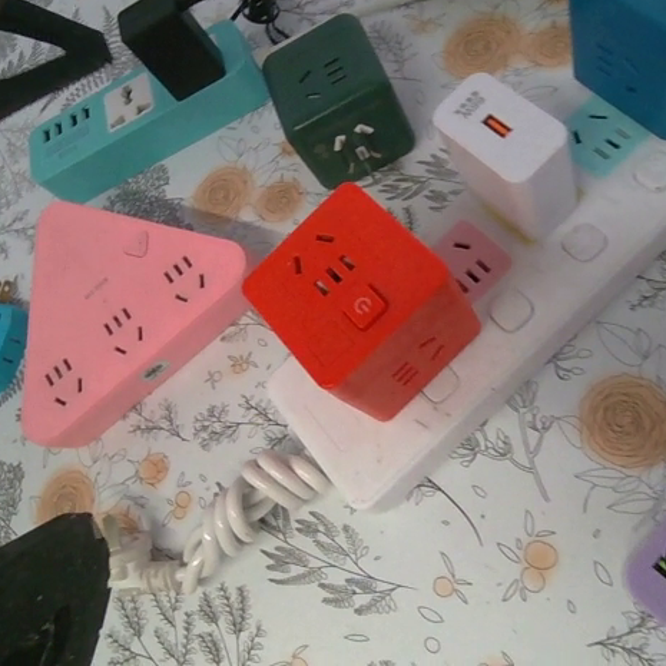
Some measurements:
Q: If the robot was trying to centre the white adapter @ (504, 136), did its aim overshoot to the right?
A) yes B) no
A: B
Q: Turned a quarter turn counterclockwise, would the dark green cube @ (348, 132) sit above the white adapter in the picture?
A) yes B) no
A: B
